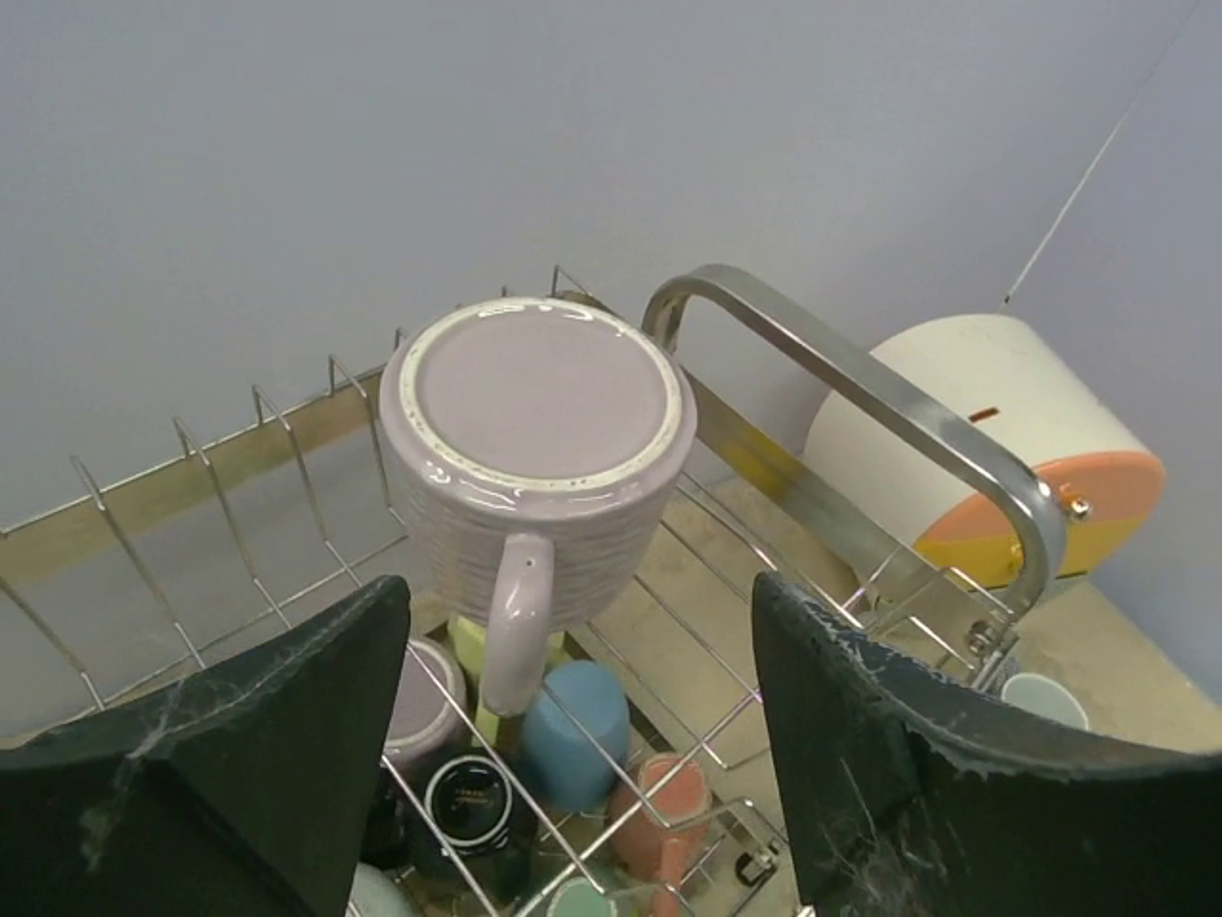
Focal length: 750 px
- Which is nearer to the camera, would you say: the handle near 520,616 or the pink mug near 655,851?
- The handle.
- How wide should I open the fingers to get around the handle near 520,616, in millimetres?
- 16 millimetres.
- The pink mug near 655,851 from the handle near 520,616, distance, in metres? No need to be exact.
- 0.30 metres.
